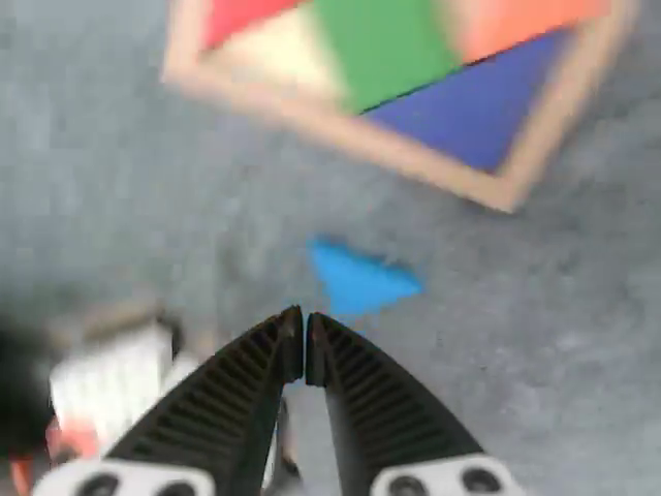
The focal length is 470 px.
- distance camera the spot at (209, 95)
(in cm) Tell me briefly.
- From the lens, the spot at (209, 95) is about 15.7 centimeters away.
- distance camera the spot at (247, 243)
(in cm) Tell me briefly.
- From the lens, the spot at (247, 243) is about 18.3 centimeters away.
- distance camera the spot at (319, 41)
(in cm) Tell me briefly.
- From the lens, the spot at (319, 41) is about 14.5 centimeters away.
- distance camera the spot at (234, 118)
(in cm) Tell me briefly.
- From the lens, the spot at (234, 118) is about 16.0 centimeters away.
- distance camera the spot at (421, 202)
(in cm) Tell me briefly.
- From the lens, the spot at (421, 202) is about 17.0 centimeters away.
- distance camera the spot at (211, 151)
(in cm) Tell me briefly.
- From the lens, the spot at (211, 151) is about 16.6 centimeters away.
